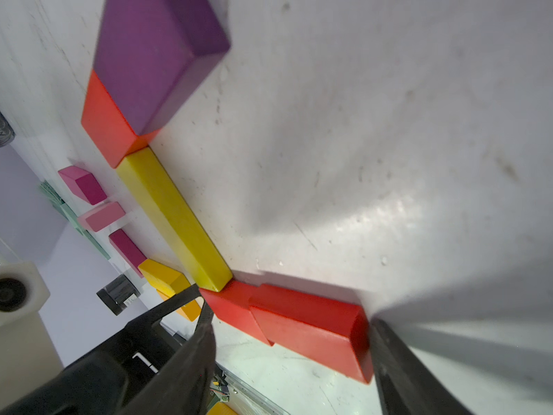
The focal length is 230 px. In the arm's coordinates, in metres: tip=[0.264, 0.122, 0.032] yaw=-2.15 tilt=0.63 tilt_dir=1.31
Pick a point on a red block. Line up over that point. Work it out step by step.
Red block: at (318, 326)
Going straight down, the gripper lands at: (303, 316)
Gap right in the picture: about 0.008 m
Gap up in the picture: about 0.003 m
Picture right, in the arm's axes = (cos(yaw), sin(yaw)) = (cos(-2.15), sin(-2.15)) = (-0.547, -0.837)
Picture up, in the arm's axes = (-sin(yaw), cos(yaw)) = (0.837, -0.547)
Move = gap right * picture right + gap up * picture up = 0.008 * (-0.547, -0.837) + 0.003 * (0.837, -0.547) = (-0.002, -0.008) m
New position = tip + move = (0.264, 0.122) + (-0.002, -0.008) = (0.262, 0.114) m
Distance to move = sqrt((-0.002)^2 + (-0.008)^2) = 0.008 m
Lined up already (within 0.02 m)? 0.008 < 0.02, so yes
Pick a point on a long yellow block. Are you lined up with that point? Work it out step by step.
Long yellow block: at (145, 177)
Going straight down, the gripper lands at: (303, 316)
Gap right in the picture: about -0.100 m
Gap up in the picture: about 0.031 m
Picture right, in the arm's axes = (cos(yaw), sin(yaw)) = (cos(-2.15), sin(-2.15)) = (-0.547, -0.837)
Picture up, in the arm's axes = (-sin(yaw), cos(yaw)) = (0.837, -0.547)
Move = gap right * picture right + gap up * picture up = -0.100 * (-0.547, -0.837) + 0.031 * (0.837, -0.547) = (0.081, 0.067) m
New position = tip + move = (0.264, 0.122) + (0.081, 0.067) = (0.345, 0.189) m
Distance to move = sqrt(0.081^2 + 0.067^2) = 0.105 m
Lined up (within 0.02 m)? 0.105 >= 0.02, so no
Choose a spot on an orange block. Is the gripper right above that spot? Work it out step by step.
Orange block: at (106, 126)
Going straight down, the gripper lands at: (303, 316)
Gap right in the picture: about -0.112 m
Gap up in the picture: about 0.057 m
Picture right, in the arm's axes = (cos(yaw), sin(yaw)) = (cos(-2.15), sin(-2.15)) = (-0.547, -0.837)
Picture up, in the arm's axes = (-sin(yaw), cos(yaw)) = (0.837, -0.547)
Move = gap right * picture right + gap up * picture up = -0.112 * (-0.547, -0.837) + 0.057 * (0.837, -0.547) = (0.109, 0.063) m
New position = tip + move = (0.264, 0.122) + (0.109, 0.063) = (0.373, 0.185) m
Distance to move = sqrt(0.109^2 + 0.063^2) = 0.126 m
Lined up (within 0.02 m)? 0.126 >= 0.02, so no
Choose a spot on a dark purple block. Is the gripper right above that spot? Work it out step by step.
Dark purple block: at (163, 44)
Going straight down, the gripper lands at: (303, 316)
Gap right in the picture: about -0.044 m
Gap up in the picture: about 0.092 m
Picture right, in the arm's axes = (cos(yaw), sin(yaw)) = (cos(-2.15), sin(-2.15)) = (-0.547, -0.837)
Picture up, in the arm's axes = (-sin(yaw), cos(yaw)) = (0.837, -0.547)
Move = gap right * picture right + gap up * picture up = -0.044 * (-0.547, -0.837) + 0.092 * (0.837, -0.547) = (0.101, -0.013) m
New position = tip + move = (0.264, 0.122) + (0.101, -0.013) = (0.365, 0.109) m
Distance to move = sqrt(0.101^2 + (-0.013)^2) = 0.102 m
Lined up (within 0.02 m)? 0.102 >= 0.02, so no
